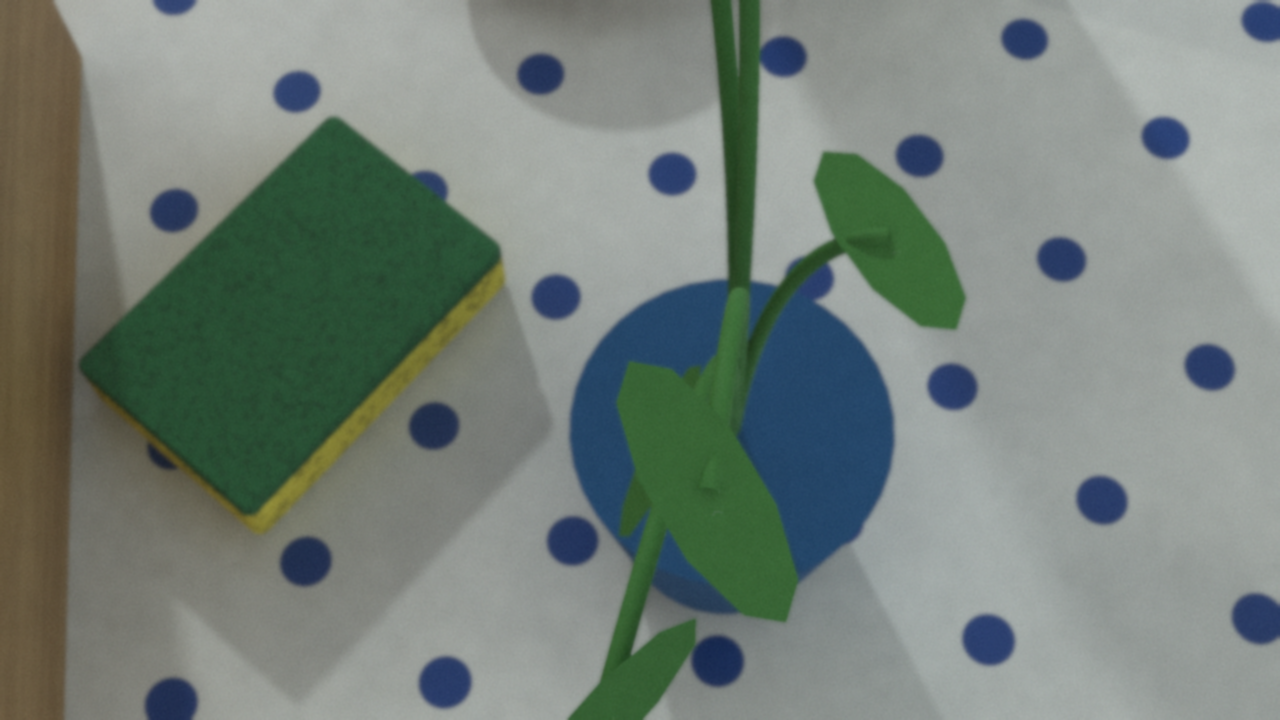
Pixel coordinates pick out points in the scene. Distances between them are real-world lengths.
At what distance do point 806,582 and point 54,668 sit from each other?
0.705 feet

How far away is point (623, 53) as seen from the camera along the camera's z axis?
0.67 meters

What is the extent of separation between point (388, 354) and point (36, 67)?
135 mm

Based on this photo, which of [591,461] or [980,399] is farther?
[980,399]

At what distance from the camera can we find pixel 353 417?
0.61m

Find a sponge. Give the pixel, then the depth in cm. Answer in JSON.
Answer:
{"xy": [295, 323], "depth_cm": 61.2}

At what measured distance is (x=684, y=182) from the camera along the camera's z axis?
25.81 inches

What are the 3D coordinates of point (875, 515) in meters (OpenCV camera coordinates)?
(0.069, 0.046, 0.615)

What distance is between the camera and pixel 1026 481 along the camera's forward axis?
0.62 metres

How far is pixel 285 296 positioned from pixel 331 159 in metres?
0.05

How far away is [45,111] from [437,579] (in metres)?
0.18

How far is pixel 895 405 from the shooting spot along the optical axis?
0.63 metres

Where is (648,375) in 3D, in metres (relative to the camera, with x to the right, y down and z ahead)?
(0.001, 0.003, 0.345)

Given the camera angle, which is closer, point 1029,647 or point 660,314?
point 660,314

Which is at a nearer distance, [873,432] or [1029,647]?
[873,432]

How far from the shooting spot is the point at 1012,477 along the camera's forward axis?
0.62m

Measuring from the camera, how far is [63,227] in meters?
0.63

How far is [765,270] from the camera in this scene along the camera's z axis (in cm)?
64.4
